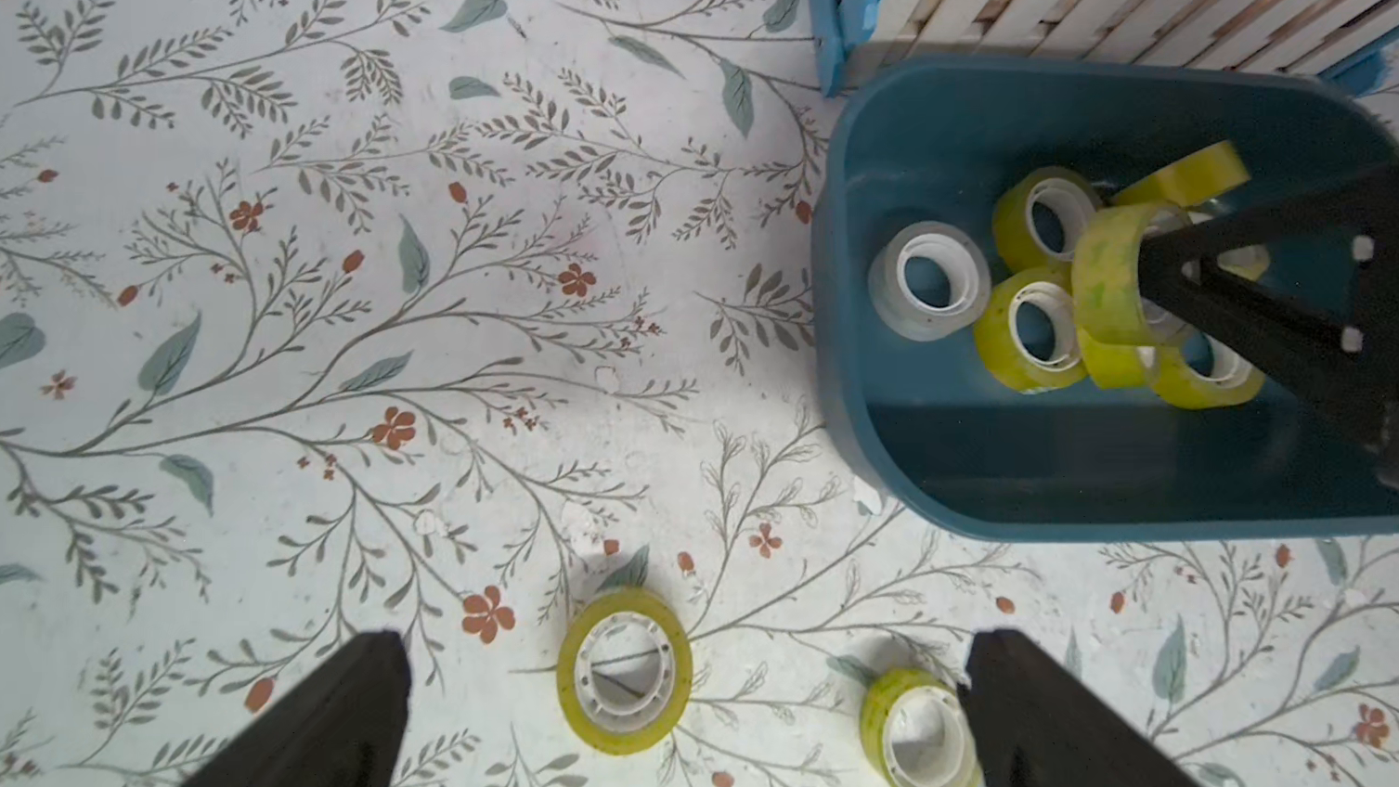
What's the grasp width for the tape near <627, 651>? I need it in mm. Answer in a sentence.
To fit around the tape near <627, 651>, the fingers should spread 47 millimeters.

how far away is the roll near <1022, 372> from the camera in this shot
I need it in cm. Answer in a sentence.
From the lens, the roll near <1022, 372> is about 26.2 centimeters away.

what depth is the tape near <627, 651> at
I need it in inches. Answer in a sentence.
Looking through the camera, the tape near <627, 651> is about 9.3 inches away.

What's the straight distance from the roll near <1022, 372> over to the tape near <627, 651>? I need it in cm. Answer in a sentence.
Between the roll near <1022, 372> and the tape near <627, 651>, the distance is 19.1 centimeters.

